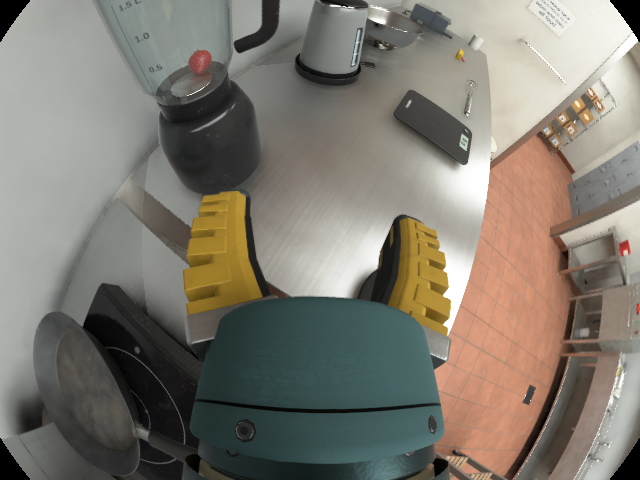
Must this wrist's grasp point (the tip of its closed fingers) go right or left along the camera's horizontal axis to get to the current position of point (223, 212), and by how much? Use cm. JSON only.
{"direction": "left", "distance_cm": 4.2}

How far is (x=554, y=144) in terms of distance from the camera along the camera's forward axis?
7.040 feet

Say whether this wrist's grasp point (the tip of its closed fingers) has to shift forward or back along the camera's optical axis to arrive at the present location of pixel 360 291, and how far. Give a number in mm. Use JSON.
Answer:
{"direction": "forward", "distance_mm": 210}

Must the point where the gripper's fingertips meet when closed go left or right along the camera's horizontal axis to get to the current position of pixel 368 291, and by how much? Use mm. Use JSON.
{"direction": "right", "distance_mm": 72}

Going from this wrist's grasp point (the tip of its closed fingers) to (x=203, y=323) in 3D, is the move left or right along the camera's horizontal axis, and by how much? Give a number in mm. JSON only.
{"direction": "left", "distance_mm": 30}

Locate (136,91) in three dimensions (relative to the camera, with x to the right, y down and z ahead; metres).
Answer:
(-0.325, -0.263, 0.245)

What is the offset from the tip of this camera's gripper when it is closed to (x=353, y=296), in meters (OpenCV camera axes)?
(0.052, 0.092, 0.229)

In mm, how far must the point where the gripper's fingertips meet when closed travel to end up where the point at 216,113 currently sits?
233

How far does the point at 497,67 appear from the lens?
939mm

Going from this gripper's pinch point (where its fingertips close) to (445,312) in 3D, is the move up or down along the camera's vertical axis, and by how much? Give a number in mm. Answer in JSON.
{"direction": "down", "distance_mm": 29}

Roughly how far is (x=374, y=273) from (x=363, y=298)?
0.042 meters

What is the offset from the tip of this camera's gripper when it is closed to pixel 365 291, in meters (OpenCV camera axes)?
(0.067, 0.080, 0.209)

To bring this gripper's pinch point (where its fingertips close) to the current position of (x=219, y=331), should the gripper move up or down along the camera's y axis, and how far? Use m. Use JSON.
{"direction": "down", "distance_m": 0.026}

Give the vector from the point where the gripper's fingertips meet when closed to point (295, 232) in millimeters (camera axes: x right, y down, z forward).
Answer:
(-40, -9, 244)

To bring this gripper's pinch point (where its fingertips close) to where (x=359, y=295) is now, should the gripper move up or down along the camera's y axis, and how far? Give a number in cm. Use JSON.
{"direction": "down", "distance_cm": 8.6}

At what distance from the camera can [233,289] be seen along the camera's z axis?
0.208 feet

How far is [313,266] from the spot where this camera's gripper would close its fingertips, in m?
0.237

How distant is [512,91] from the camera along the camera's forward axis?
1.006m

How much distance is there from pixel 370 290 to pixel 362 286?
0.54 inches

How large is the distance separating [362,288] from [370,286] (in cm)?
1.3
